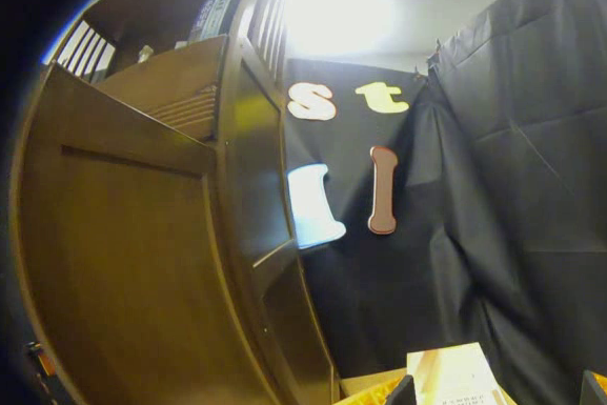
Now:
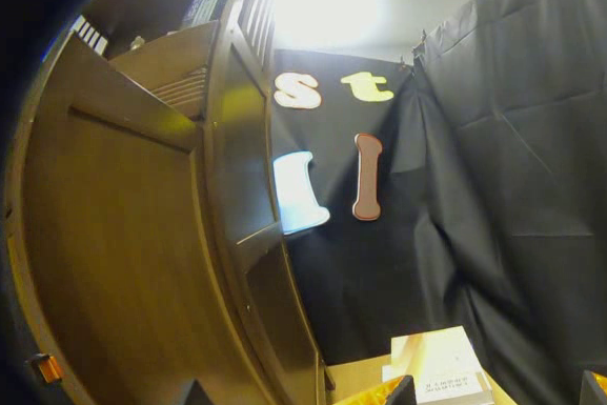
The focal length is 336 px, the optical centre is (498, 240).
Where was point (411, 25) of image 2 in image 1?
[425, 34]
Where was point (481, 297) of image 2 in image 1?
[497, 311]
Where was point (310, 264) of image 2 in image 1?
[326, 279]
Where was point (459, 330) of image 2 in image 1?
[475, 347]
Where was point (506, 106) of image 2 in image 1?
[522, 119]
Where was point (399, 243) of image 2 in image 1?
[415, 257]
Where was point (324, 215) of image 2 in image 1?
[340, 229]
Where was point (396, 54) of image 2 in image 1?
[410, 63]
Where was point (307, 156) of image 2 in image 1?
[322, 169]
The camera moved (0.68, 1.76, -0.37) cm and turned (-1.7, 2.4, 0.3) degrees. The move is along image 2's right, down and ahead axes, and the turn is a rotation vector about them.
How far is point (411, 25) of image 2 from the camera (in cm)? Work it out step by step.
Match in image 1: (425, 34)
Lens distortion: too large to triangulate
Depth by eye ≈ 127.3 cm
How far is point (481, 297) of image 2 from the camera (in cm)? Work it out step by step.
Match in image 1: (497, 311)
Lens distortion: too large to triangulate
Depth by eye ≈ 110.3 cm
